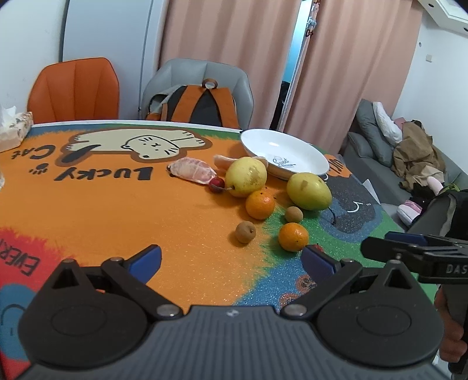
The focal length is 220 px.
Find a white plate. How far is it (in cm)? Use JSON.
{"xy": [288, 155], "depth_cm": 51.3}
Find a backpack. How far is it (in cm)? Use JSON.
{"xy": [202, 104], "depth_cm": 77.8}
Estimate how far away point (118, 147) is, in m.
0.397
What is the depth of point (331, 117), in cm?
174.7
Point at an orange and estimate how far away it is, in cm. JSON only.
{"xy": [293, 236], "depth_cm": 26.3}
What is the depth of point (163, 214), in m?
0.285
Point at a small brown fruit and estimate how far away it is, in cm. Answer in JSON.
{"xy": [246, 231], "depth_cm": 26.4}
